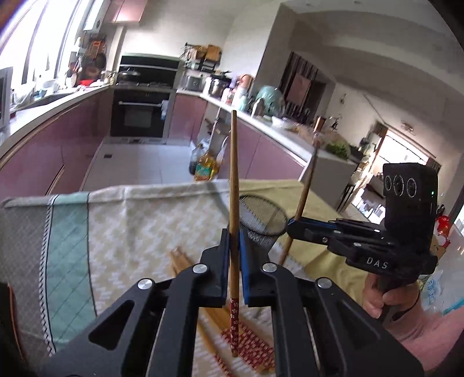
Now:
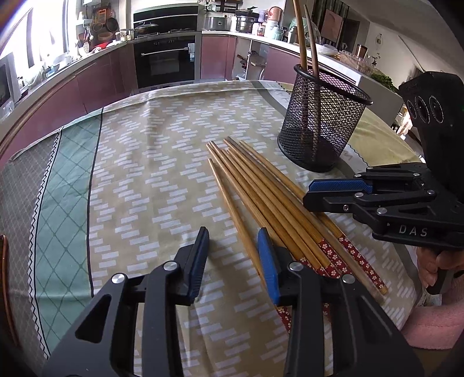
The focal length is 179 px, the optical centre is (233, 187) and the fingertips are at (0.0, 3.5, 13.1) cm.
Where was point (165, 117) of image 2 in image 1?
[139, 219]
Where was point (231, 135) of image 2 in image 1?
[185, 244]
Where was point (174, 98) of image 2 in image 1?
[145, 200]
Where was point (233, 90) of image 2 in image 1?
[191, 194]
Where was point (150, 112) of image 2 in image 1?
[126, 211]
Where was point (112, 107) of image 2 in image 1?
[96, 196]
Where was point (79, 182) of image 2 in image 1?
[79, 265]
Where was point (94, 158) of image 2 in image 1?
[88, 247]
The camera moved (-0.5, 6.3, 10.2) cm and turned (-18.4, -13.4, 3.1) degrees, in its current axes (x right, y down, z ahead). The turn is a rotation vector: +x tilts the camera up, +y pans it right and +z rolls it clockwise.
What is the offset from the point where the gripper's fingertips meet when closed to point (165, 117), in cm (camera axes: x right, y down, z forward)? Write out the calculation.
Same point in image 1: (139, 219)
Lens distortion: too large to triangulate
Depth by eye ≈ 21.9 cm
Right of the camera ≈ -9.2 cm
Down from the camera ≈ -9.7 cm
Offset = (right, down, depth) - fingertips = (-9.2, -9.7, 21.9) - (0.0, 3.5, 13.1) = (-9.2, -13.2, 8.8) cm
Is that point where the fingertips would close? no
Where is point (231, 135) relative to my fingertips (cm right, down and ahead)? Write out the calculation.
Same point in image 1: (185, 244)
Lens distortion: too large to triangulate
Depth by eye ≈ 20.8 cm
Right of the camera ≈ -0.2 cm
Down from the camera ≈ -6.3 cm
Offset = (right, down, depth) - fingertips = (-0.2, -6.3, 20.8) - (0.0, 3.5, 13.1) = (-0.2, -9.8, 7.7) cm
Is that point where the fingertips would close? no
